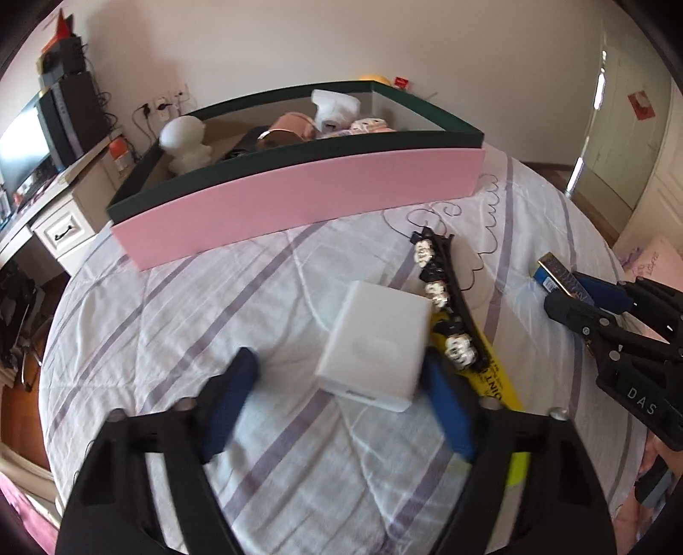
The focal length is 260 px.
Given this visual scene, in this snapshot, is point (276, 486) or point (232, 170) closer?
point (276, 486)

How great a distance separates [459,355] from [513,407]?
0.124 feet

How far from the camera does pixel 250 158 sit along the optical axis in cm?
13.2

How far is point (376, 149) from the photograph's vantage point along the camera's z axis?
0.15 meters

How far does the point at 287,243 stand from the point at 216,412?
11.7 centimetres

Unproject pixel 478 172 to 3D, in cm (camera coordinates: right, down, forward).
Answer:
(11.5, -8.8, 17.6)

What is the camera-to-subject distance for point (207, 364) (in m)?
0.12

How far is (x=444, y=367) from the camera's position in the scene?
0.09m

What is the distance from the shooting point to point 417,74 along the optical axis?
1014 millimetres

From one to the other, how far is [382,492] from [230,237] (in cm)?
17.0

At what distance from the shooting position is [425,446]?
89mm

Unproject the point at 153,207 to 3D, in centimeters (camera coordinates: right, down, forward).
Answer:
(-11.5, -4.6, 13.2)

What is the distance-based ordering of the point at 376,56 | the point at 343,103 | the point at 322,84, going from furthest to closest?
the point at 376,56
the point at 322,84
the point at 343,103

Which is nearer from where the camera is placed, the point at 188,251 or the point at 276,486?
the point at 276,486

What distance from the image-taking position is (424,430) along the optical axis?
93 mm

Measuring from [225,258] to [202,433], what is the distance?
4.77 inches

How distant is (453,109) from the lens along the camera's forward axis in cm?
120.8
